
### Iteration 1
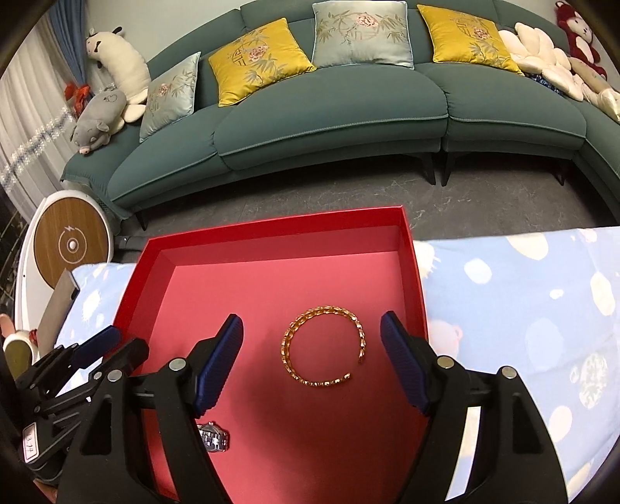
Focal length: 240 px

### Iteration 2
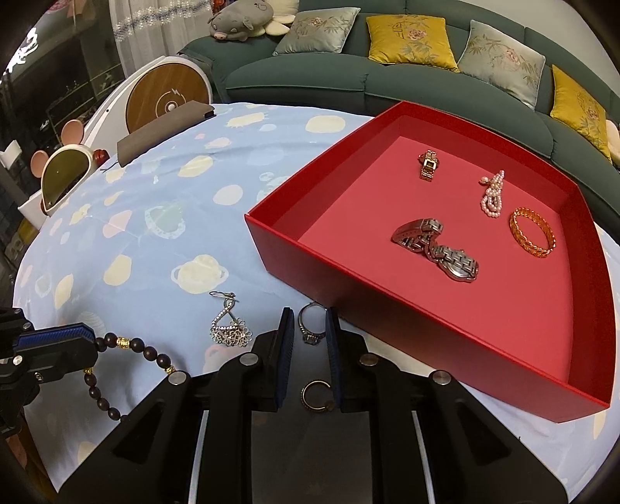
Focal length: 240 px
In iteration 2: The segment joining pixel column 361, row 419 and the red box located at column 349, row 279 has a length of 71mm.
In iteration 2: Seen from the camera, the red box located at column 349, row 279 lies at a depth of 95mm.
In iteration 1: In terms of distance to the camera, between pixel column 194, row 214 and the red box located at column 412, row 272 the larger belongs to pixel column 194, row 214.
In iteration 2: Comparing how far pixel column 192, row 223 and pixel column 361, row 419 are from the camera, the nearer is pixel column 361, row 419.
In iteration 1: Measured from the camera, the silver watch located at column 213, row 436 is 123mm away.
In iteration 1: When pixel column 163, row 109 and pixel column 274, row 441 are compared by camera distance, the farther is pixel column 163, row 109.
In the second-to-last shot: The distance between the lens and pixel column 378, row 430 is 111mm.
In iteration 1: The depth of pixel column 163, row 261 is 223mm.
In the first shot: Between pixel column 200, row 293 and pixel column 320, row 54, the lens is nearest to pixel column 200, row 293.
